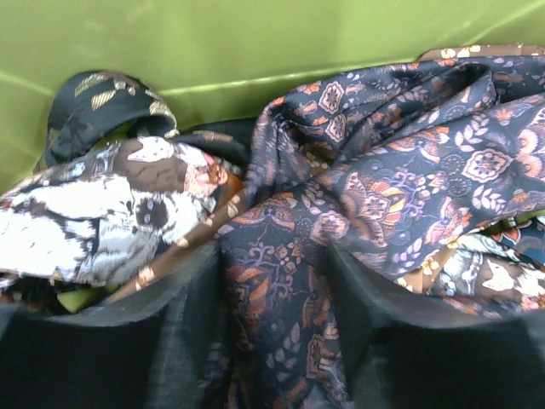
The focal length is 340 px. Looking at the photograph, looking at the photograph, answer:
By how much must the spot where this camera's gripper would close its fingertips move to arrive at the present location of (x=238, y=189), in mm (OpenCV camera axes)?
(-17, -26, 9)

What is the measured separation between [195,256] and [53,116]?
0.097 metres

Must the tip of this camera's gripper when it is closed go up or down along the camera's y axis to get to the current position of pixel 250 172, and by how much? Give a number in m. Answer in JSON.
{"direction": "up", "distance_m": 0.033}

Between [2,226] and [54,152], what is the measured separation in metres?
0.059

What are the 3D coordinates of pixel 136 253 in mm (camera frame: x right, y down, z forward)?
(-53, 18, 124)

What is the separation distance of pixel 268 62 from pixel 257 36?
1.9 cm

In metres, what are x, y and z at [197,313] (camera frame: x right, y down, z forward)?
(-0.018, 0.023, 0.073)

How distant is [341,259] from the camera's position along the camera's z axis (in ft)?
0.376

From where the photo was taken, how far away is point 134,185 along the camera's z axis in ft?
0.423

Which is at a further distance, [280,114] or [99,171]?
[280,114]

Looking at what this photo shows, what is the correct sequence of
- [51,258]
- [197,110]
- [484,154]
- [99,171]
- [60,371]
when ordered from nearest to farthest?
[60,371] → [51,258] → [99,171] → [484,154] → [197,110]

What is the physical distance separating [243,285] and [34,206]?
2.96 inches

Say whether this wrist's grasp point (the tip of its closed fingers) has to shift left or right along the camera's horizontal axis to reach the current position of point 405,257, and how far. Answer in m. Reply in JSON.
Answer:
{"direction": "right", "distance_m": 0.063}

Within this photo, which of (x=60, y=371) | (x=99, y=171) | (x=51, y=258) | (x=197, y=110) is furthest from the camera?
(x=197, y=110)

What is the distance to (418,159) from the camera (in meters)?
0.157

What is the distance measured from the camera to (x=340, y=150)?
0.564 ft

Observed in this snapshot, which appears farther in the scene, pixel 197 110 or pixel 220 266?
pixel 197 110

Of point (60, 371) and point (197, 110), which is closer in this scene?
point (60, 371)

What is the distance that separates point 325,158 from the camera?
178mm

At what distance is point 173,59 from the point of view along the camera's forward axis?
0.497 feet

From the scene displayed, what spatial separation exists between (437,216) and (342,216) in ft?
0.170

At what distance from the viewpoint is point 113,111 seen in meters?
0.140

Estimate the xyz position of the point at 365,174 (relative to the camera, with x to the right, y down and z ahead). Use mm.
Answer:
(41, -15, 155)

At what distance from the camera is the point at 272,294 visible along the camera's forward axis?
4.68 inches

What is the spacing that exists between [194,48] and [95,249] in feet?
0.314

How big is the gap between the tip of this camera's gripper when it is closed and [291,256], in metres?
0.024

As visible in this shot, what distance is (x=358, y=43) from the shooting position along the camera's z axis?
0.562 feet
